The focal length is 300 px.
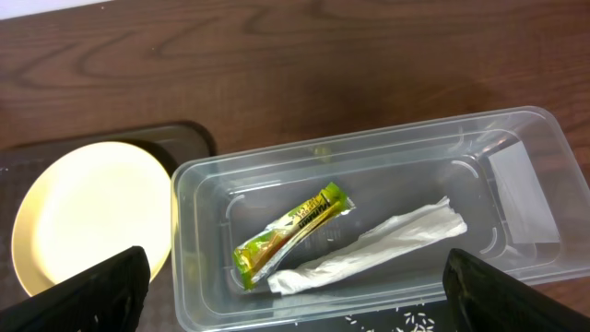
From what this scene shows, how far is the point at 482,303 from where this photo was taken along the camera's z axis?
7.5cm

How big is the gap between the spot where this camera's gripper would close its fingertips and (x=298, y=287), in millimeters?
208

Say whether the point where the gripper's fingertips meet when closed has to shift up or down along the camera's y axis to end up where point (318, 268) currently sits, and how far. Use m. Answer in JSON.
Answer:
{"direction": "down", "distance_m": 0.065}

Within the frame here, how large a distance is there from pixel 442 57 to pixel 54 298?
42.8cm

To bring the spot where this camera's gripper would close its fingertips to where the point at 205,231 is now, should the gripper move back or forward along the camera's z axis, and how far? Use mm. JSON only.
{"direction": "forward", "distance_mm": 181}

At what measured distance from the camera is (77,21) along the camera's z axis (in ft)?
1.416

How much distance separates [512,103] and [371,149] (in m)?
0.200

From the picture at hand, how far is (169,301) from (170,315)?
14 mm

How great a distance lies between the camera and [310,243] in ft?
1.030

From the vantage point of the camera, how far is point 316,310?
0.251m

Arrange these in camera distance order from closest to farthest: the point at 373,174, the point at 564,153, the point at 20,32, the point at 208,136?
the point at 564,153
the point at 373,174
the point at 208,136
the point at 20,32

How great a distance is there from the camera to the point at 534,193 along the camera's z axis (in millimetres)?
264

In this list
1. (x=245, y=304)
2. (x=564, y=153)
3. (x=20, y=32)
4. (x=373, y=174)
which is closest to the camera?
(x=564, y=153)

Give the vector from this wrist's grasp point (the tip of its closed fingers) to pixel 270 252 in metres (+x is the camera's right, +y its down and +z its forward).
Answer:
(-0.022, 0.054, 0.208)

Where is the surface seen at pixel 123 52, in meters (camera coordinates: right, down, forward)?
(-0.234, -0.156, 0.412)

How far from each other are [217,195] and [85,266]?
170 millimetres

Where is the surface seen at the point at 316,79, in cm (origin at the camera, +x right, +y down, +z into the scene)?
(3.1, -10.8, 37.9)

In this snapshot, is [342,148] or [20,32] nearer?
[342,148]

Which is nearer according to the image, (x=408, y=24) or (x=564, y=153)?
(x=564, y=153)

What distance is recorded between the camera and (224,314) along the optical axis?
0.794 ft

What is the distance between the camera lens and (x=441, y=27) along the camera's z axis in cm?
38.9

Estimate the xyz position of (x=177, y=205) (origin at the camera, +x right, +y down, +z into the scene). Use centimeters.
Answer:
(-9.2, 3.3, 23.9)

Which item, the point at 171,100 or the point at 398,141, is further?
the point at 171,100

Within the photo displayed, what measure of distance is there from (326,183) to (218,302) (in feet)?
0.529

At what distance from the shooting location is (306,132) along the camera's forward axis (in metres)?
0.360

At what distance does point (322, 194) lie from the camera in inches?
12.50

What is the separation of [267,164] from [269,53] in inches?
7.37
